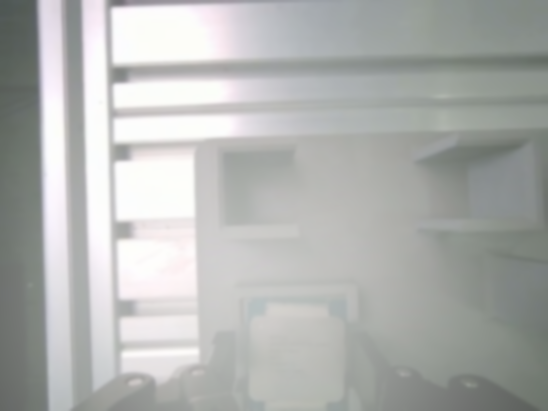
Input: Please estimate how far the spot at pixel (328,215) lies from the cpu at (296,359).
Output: 6.8 cm
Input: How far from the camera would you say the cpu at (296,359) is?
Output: 14.9 cm
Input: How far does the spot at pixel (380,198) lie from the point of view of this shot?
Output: 16.7 cm
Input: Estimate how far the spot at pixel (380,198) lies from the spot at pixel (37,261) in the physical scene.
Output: 113.5 cm
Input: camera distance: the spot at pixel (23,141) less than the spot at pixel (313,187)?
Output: no
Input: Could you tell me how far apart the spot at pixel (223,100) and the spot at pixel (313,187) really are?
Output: 6.4 cm
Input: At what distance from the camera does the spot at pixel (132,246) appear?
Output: 17.3 cm
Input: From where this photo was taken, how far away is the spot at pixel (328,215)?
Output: 16.7 cm
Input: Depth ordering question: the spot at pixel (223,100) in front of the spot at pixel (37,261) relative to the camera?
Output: yes
